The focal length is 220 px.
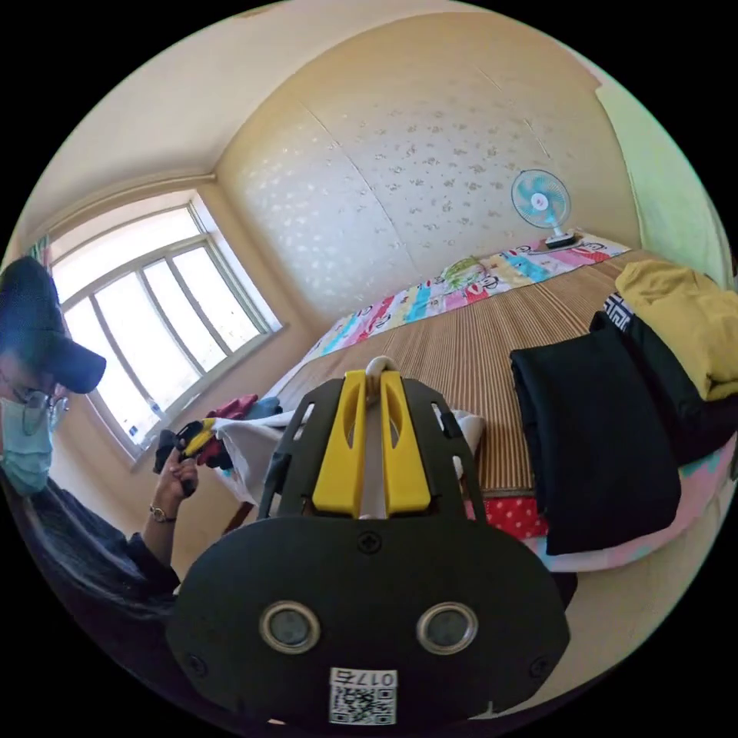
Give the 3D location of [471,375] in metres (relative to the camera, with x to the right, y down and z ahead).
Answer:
(0.255, -0.005, 0.507)

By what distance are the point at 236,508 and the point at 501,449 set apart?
6.210ft

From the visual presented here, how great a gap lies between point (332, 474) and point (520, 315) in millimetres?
764

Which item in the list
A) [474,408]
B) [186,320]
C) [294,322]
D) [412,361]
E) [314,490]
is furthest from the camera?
[294,322]

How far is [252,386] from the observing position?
5.870 feet

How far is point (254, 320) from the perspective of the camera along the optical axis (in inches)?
82.70

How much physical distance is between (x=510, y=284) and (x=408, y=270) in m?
0.976

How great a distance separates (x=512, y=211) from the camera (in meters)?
1.032

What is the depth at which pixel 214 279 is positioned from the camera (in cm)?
176.8

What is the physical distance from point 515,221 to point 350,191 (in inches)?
49.99

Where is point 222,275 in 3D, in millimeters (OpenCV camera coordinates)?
(-1556, -1076, 1831)

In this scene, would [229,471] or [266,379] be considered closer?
[229,471]

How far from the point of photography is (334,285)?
6.408 feet

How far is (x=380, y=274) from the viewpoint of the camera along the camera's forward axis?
171.9cm

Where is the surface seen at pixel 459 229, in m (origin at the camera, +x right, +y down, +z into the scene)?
(0.651, -1.072, 1.276)

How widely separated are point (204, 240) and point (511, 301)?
2793 mm

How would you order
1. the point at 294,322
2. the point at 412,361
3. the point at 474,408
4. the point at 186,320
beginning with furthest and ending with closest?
1. the point at 294,322
2. the point at 186,320
3. the point at 412,361
4. the point at 474,408

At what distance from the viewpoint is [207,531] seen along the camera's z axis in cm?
112.2

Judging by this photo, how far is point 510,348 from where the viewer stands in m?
0.503

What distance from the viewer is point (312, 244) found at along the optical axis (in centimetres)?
175.6

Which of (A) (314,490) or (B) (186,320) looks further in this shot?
(B) (186,320)

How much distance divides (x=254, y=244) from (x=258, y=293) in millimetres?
612

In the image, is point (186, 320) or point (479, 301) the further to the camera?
point (186, 320)
